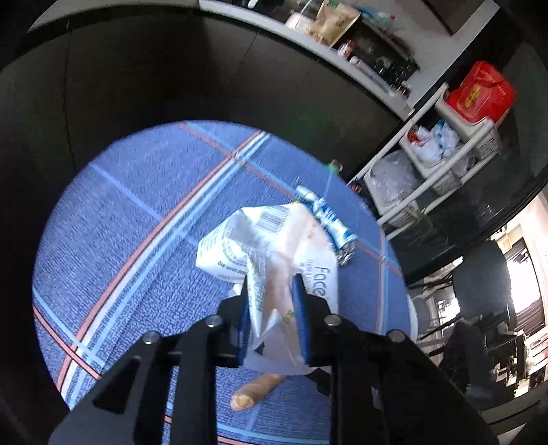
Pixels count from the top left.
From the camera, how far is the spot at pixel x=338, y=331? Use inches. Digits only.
3
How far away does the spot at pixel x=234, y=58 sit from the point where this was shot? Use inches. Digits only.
28
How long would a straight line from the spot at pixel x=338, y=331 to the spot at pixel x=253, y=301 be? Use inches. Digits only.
2
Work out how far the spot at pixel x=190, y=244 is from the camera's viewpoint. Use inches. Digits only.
8
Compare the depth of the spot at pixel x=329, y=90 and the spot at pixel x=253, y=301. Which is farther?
spot at pixel x=329, y=90
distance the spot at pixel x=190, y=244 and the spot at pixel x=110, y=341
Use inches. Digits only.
5
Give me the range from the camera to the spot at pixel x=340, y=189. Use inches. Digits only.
16
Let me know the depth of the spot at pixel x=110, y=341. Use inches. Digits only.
5
